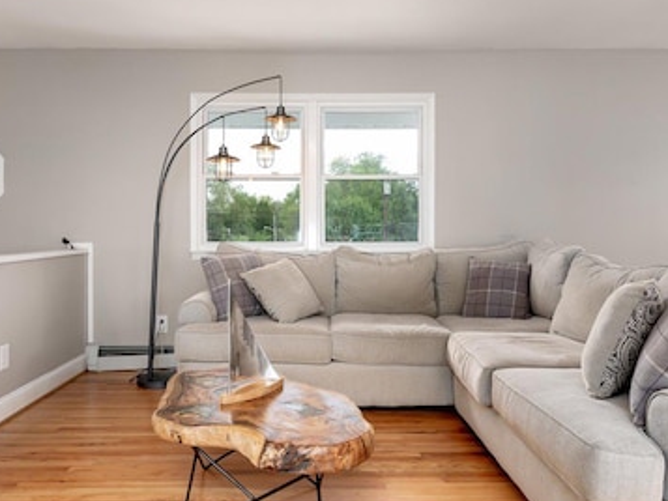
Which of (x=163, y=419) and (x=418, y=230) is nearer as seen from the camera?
(x=163, y=419)

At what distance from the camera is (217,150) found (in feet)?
14.5

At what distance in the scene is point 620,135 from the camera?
4.55m

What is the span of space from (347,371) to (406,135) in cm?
203

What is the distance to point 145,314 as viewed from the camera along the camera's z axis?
4.50 meters

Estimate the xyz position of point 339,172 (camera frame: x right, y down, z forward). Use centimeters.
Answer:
(4, -61, 460)

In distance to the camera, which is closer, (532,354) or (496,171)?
(532,354)

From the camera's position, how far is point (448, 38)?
13.6 ft

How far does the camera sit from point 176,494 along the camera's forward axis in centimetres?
238

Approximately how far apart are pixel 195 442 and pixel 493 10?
120 inches

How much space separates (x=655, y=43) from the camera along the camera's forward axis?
14.3ft

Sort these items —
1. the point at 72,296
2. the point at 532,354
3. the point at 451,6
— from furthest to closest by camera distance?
1. the point at 72,296
2. the point at 451,6
3. the point at 532,354

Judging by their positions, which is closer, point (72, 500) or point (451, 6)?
point (72, 500)

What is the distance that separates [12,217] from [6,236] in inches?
5.9

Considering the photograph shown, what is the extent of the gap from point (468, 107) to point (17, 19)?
3.20m

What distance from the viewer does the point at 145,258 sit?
447cm

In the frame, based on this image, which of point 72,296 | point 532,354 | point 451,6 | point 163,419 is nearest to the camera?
point 163,419

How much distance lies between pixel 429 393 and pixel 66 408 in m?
2.13

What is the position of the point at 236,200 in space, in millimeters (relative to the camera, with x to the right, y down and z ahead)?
(-762, -391, 4566)

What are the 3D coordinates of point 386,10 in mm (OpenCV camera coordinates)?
(318, -1474, 3557)

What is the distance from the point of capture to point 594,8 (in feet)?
11.8

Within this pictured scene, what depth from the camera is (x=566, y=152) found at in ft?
14.9

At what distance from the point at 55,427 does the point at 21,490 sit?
2.61 feet
